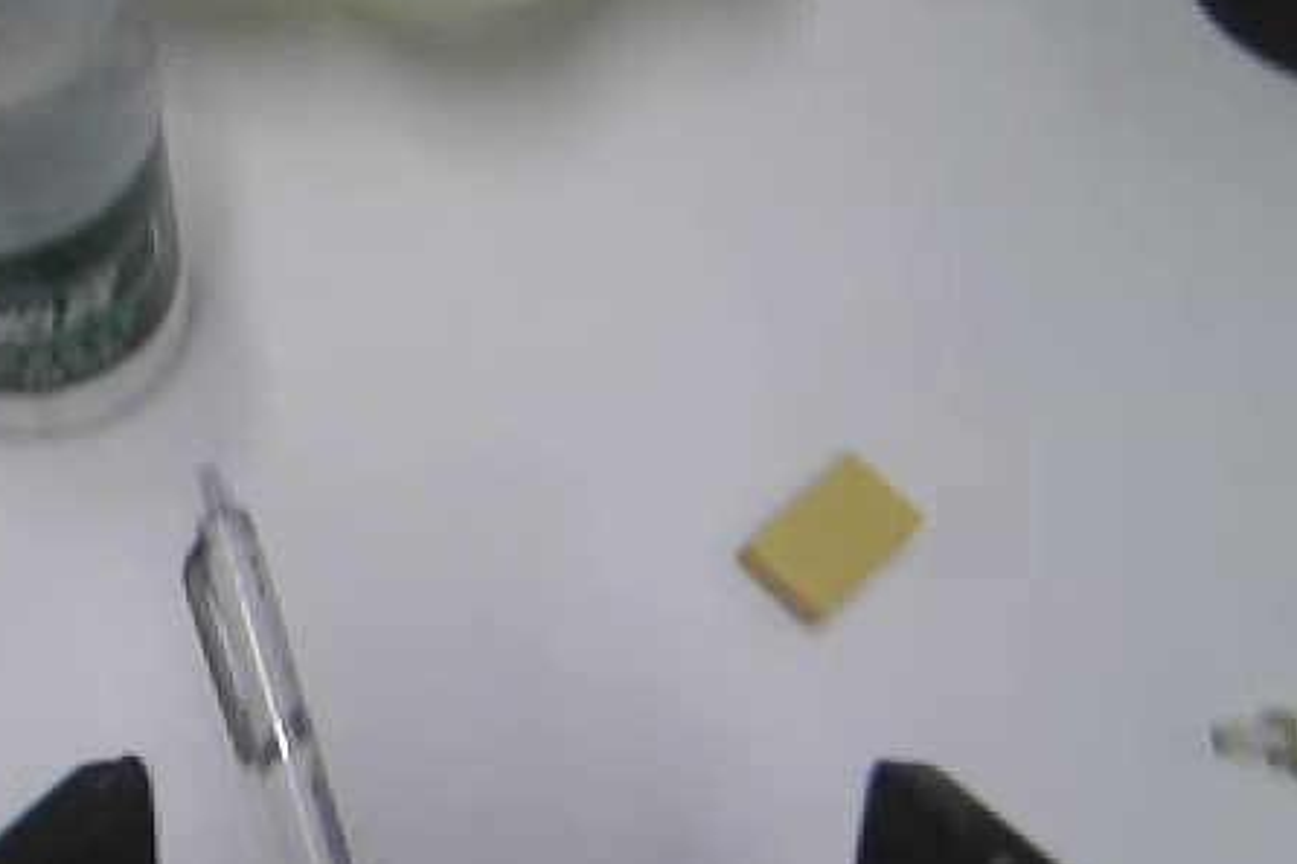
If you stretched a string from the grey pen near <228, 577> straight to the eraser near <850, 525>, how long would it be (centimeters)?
12.4 cm.
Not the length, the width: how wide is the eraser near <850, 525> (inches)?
0.8 in.
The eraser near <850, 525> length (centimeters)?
3.3 cm.
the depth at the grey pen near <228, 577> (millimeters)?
274 mm.
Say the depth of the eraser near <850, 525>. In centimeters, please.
28.8 cm.
